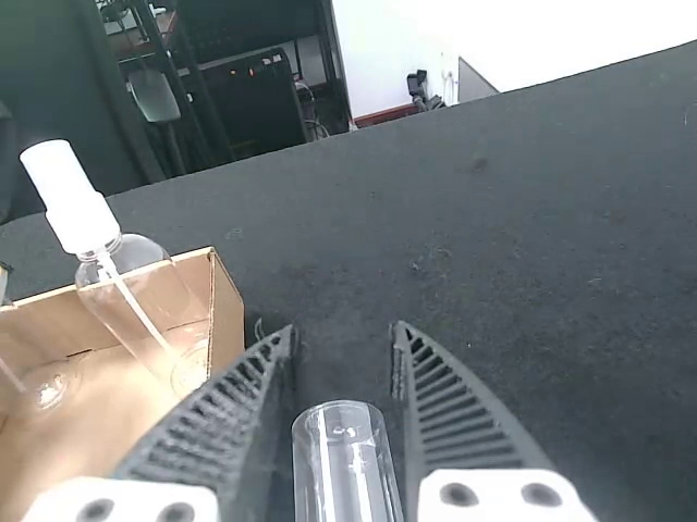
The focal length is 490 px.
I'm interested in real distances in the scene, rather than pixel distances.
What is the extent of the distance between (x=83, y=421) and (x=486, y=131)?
330mm

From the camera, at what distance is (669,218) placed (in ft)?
0.940

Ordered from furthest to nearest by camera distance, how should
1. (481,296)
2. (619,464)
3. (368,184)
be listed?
(368,184) > (481,296) > (619,464)

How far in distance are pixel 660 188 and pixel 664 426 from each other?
0.531 feet

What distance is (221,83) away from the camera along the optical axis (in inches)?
43.61

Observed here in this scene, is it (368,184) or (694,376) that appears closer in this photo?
(694,376)

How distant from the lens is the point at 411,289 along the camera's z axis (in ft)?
0.933

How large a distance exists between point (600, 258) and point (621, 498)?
0.422 feet

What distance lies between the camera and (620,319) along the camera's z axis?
0.245 m

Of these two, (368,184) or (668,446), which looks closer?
(668,446)

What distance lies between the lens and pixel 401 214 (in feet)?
1.079

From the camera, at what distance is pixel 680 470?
0.638 feet

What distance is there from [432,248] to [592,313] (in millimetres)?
94

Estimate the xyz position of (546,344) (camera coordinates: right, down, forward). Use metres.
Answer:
(0.100, 0.043, 0.244)

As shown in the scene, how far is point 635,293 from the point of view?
0.254 meters

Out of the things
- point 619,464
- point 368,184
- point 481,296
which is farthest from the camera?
point 368,184

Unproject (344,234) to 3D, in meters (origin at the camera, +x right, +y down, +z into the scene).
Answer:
(0.002, -0.015, 0.328)

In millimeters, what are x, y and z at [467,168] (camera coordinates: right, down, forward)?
(89, -62, 349)

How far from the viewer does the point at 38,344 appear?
0.293 metres

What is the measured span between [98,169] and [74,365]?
48.7 cm

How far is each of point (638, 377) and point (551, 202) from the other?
4.93 inches

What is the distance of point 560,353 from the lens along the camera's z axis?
9.40 inches
